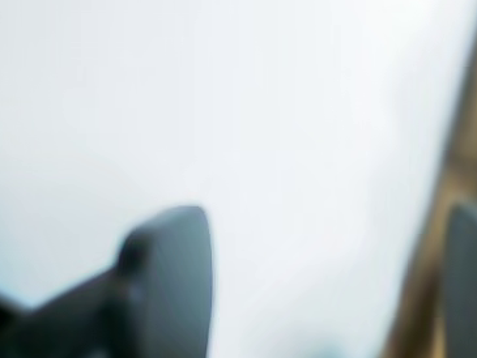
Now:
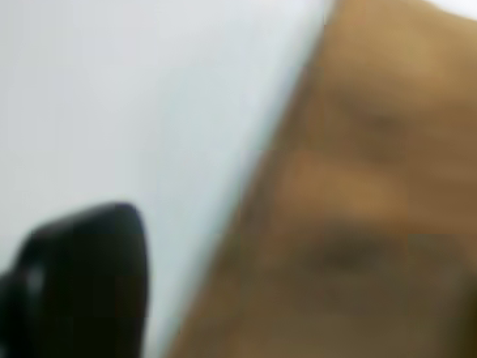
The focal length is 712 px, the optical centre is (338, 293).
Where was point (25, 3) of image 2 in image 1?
out of view
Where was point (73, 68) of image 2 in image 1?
out of view
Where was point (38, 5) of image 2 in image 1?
out of view
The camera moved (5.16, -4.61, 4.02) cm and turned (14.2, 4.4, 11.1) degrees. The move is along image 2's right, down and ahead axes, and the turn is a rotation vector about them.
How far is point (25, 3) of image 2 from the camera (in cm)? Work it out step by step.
Match in image 1: out of view, so can't triangulate
Depth by eye ≈ 14.8 cm
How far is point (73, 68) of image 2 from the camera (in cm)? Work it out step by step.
Match in image 1: out of view, so can't triangulate
Depth by eye ≈ 14.6 cm
